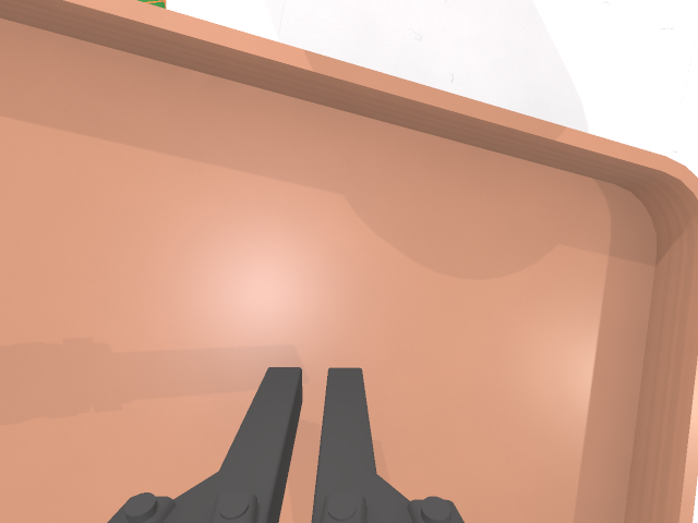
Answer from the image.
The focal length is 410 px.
the tray @ column 319, row 256 depth from viewpoint ... 12.6 centimeters
pixel column 648, row 204 vs pixel column 338, row 216 farther ... pixel column 648, row 204
range to pixel column 540, row 389 ... 14.0 centimeters
pixel column 524, row 151 camera depth ... 13.6 centimeters
